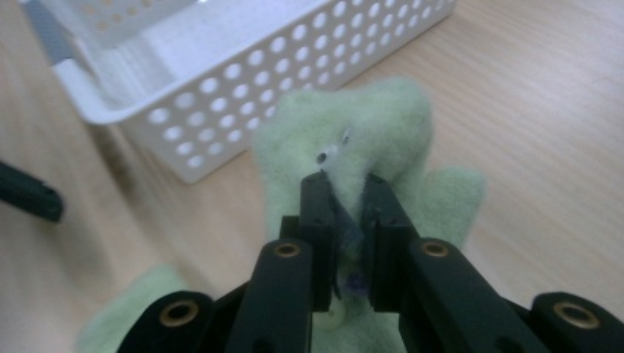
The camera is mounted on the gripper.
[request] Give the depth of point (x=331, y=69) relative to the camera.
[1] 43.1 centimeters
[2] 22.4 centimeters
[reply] 2
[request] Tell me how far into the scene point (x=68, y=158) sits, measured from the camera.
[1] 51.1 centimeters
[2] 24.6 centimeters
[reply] 2
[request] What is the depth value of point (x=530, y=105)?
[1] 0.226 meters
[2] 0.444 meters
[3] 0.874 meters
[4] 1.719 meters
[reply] 1
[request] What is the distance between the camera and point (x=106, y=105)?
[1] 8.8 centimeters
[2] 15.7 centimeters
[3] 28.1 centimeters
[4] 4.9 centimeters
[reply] 2
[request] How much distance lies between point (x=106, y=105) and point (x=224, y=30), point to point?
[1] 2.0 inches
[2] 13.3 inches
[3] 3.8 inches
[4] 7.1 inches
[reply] 4
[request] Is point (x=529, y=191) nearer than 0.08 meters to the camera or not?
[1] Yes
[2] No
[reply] 2
